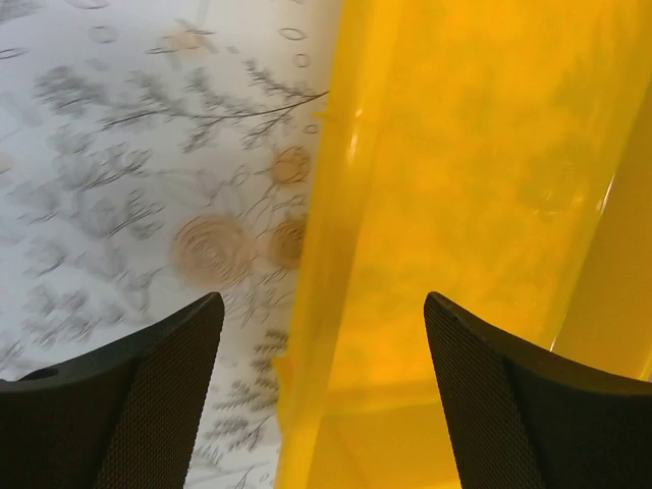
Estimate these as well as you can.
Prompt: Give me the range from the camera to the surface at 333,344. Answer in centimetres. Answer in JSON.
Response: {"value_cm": 16.0}

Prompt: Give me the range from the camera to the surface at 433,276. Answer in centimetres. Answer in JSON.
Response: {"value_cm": 24.4}

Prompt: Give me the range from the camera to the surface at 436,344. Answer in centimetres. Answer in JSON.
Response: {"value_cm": 13.8}

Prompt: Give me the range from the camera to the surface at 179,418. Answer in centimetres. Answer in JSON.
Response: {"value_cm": 10.8}

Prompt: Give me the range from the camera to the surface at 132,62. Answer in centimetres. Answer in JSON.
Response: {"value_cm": 15.6}

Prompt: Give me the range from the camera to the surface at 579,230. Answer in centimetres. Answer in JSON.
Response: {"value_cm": 28.1}

